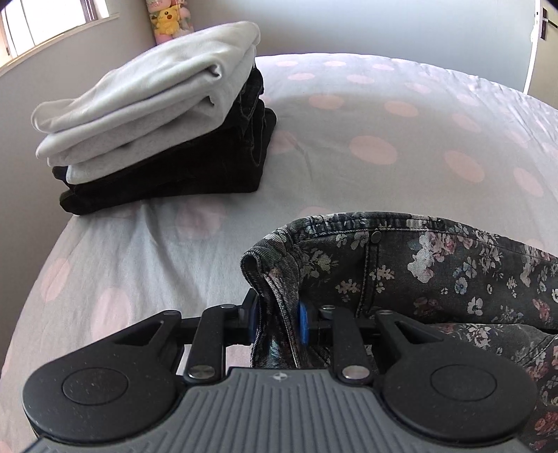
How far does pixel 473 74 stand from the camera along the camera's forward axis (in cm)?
117.4

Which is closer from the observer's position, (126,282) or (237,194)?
(126,282)

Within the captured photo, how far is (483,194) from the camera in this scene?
283 millimetres

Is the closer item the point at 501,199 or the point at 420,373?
the point at 420,373

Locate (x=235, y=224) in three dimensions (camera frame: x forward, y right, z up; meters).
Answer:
(0.292, -0.049, 0.002)

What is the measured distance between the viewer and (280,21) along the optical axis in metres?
1.29

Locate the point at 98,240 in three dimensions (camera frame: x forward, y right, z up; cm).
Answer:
(30.5, -25.7, -1.9)

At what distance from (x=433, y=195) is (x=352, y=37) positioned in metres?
1.56

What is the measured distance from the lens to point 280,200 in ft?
1.01

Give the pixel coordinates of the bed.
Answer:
(348,122)

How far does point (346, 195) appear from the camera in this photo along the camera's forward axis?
30.3 cm

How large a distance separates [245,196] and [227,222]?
45 mm

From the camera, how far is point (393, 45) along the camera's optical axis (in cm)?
124.9

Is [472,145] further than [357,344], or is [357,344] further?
[472,145]

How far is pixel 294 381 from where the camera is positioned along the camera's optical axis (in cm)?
5.6

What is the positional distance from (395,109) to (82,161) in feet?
1.74

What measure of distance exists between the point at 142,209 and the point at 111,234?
0.188 ft

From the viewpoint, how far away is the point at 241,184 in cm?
31.3
